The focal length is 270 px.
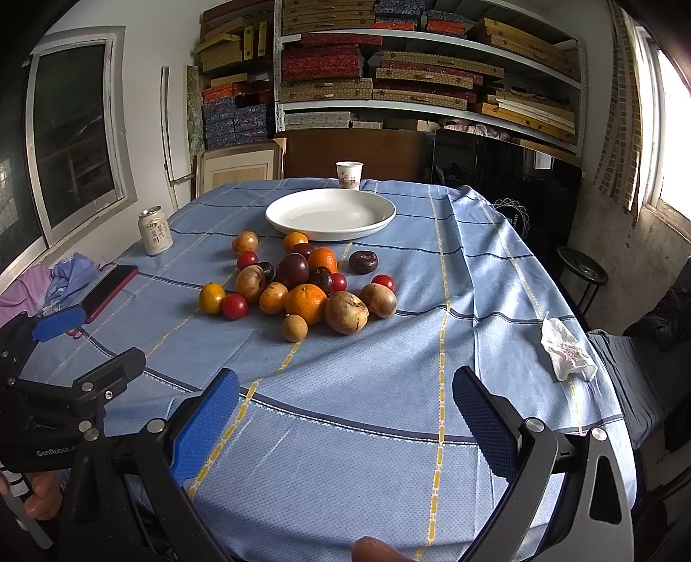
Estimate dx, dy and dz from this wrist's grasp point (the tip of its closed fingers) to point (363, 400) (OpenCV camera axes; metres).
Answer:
(0.013, 0.053, 0.085)

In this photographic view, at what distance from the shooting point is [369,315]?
1.019 feet

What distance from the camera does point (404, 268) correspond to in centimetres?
39.4

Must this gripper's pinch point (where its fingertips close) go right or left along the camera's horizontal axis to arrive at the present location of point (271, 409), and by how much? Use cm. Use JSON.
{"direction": "left", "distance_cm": 6.3}

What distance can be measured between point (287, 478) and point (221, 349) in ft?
0.51

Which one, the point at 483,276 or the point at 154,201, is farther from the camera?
the point at 154,201

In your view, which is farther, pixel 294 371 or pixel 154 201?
pixel 154 201

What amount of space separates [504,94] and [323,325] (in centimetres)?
173.1

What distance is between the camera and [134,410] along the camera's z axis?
170 mm

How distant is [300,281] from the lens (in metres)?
0.31

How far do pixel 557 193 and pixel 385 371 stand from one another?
163.2 cm

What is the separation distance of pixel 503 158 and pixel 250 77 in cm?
175.8

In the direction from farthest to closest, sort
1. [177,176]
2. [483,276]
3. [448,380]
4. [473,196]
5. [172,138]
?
1. [177,176]
2. [172,138]
3. [473,196]
4. [483,276]
5. [448,380]

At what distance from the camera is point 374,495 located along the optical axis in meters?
0.15

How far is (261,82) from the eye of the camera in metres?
1.46

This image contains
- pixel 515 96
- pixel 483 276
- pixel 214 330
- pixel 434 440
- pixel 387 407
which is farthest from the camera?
pixel 515 96

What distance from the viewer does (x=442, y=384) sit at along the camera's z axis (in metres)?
0.23

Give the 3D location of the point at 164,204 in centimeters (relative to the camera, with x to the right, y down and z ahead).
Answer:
(-116.9, -57.9, 133.9)

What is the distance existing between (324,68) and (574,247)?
1.83 m

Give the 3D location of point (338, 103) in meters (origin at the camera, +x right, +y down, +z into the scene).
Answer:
(-0.049, -1.086, 1.230)

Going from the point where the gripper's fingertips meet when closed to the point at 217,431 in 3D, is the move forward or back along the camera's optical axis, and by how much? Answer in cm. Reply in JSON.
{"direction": "back", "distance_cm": 4.8}

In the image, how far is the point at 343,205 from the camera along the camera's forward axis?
0.59 meters

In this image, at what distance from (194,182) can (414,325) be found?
1894 millimetres

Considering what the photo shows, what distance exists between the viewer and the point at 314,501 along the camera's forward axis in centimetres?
14.2

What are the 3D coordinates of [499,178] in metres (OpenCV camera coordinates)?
(0.841, -0.642, 1.192)

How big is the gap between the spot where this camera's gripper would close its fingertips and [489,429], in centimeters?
7.4

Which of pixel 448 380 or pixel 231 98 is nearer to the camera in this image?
pixel 448 380
